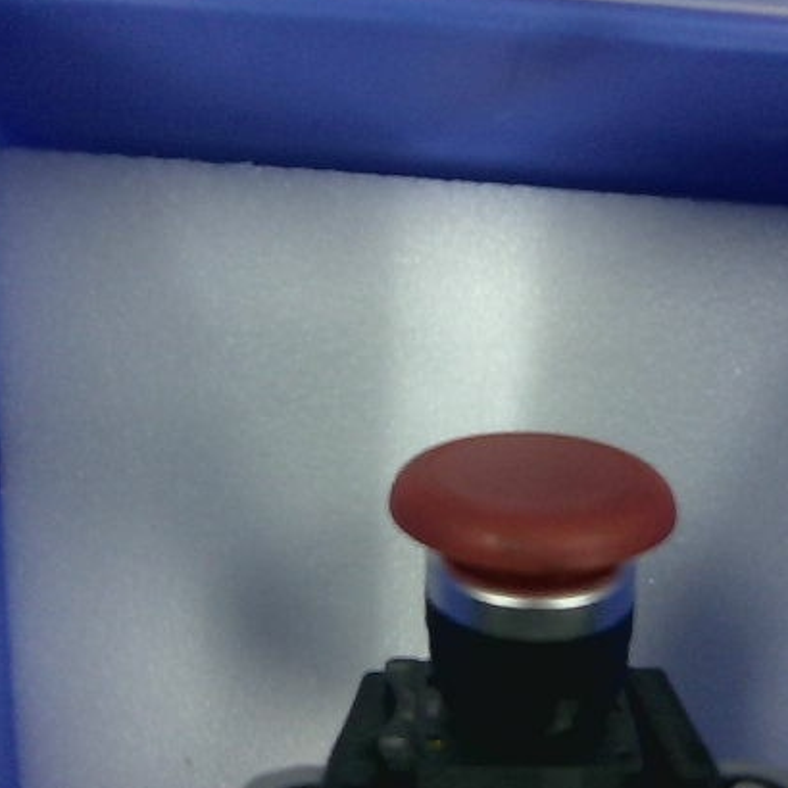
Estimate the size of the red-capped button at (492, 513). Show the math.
Actual span ≈ 4.2 cm
Edges: (393, 513), (675, 513)
Apparent span = 675 - 393 = 282 px
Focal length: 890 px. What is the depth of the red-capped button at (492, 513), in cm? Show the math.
Depth = focal length · actual span / apparent span = 890 · 4.2 / 282 = 13.3 cm
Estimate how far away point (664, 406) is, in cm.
16.9
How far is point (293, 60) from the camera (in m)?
0.129
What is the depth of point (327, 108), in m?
0.142
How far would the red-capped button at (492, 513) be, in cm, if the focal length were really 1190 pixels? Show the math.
Depth = focal length · actual span / apparent span = 1190 · 4.2 / 282 = 17.7 cm
